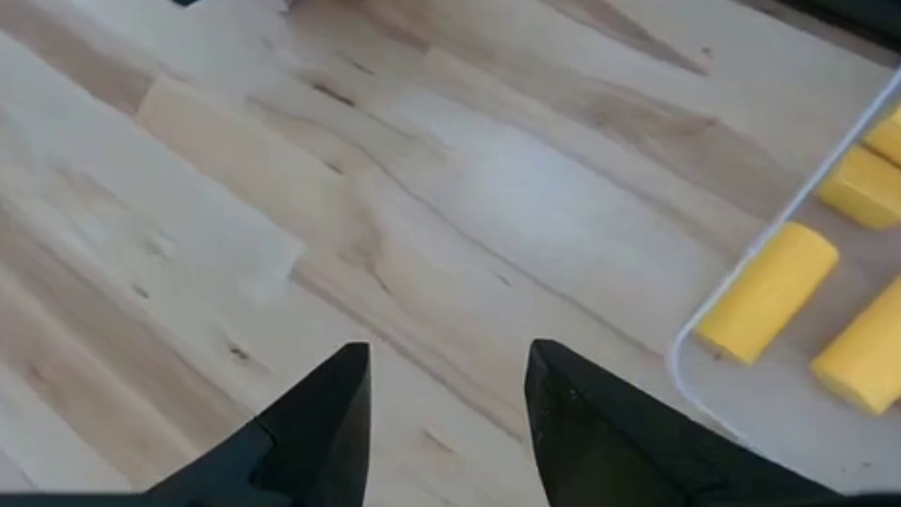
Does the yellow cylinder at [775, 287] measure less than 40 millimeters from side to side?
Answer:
yep
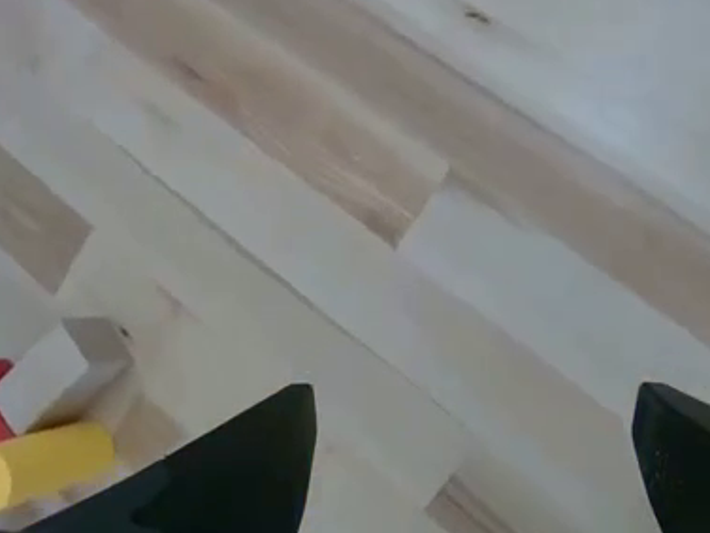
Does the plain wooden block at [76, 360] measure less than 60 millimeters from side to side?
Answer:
yep
